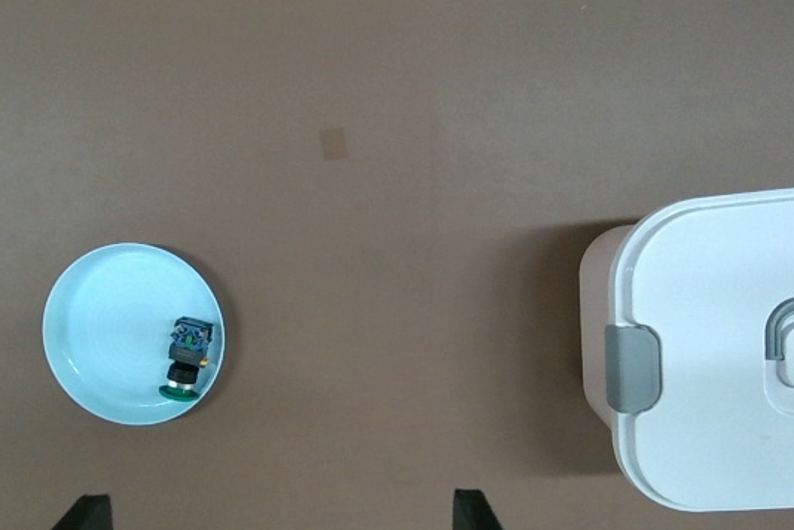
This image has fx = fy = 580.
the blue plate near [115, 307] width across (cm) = 18.2
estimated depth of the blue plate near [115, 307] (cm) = 58.5
